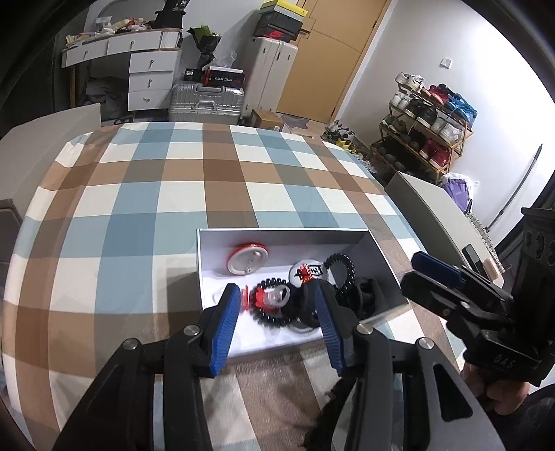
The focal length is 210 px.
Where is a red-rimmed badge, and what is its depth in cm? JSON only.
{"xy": [248, 258], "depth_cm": 19.6}
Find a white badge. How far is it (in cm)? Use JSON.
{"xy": [308, 272], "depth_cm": 22.4}
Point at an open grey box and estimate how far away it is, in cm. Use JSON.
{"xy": [284, 239], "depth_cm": 19.5}
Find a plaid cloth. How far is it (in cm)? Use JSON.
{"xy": [138, 225], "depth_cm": 20.9}
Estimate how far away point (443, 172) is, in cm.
107.5
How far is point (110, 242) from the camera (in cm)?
18.2
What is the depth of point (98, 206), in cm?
20.2
